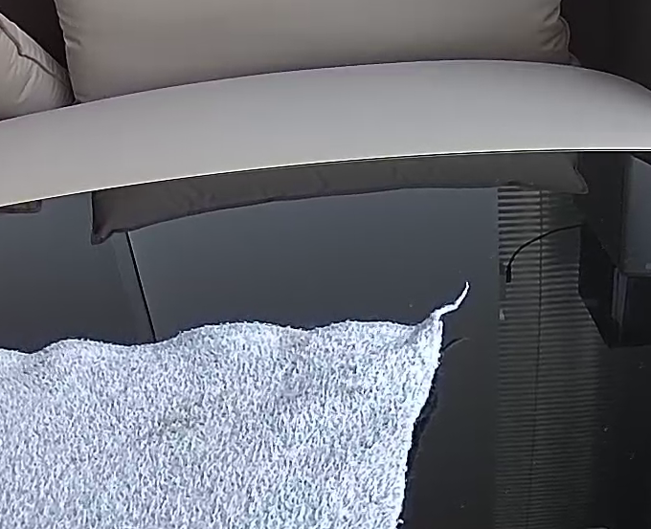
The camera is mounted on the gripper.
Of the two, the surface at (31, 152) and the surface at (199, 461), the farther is the surface at (31, 152).
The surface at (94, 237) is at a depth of 17.9 inches.
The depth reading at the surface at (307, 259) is 14.9 inches.
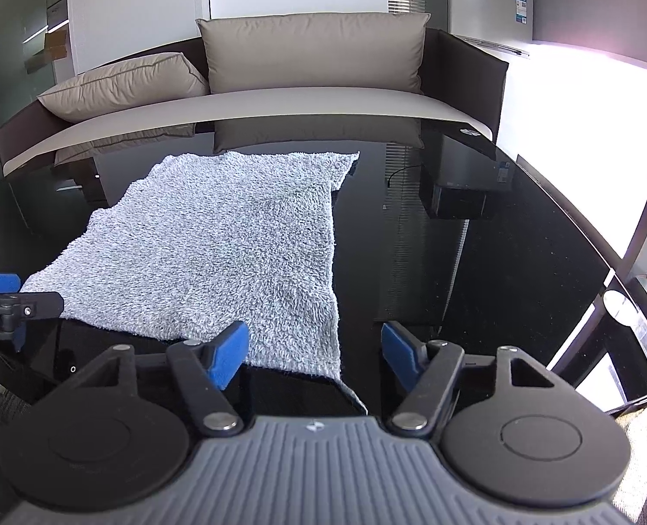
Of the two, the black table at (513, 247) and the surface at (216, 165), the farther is the surface at (216, 165).
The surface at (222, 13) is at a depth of 49.3 inches.
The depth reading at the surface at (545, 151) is 51.6 inches.
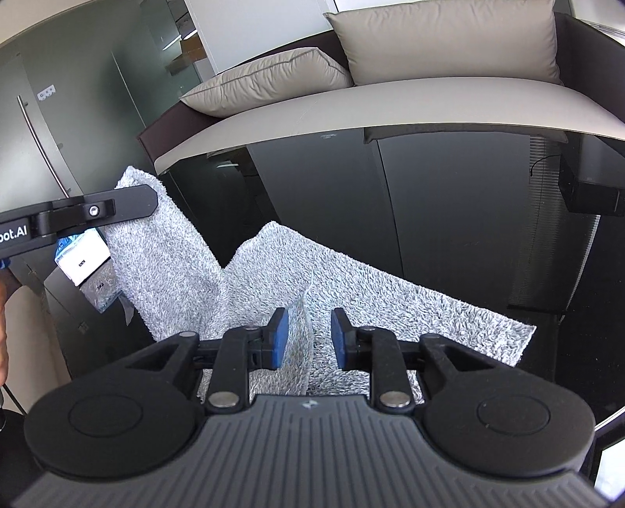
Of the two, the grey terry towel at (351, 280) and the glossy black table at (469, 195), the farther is the glossy black table.
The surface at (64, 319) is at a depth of 14.3 inches.
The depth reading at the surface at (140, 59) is 92.3 inches.
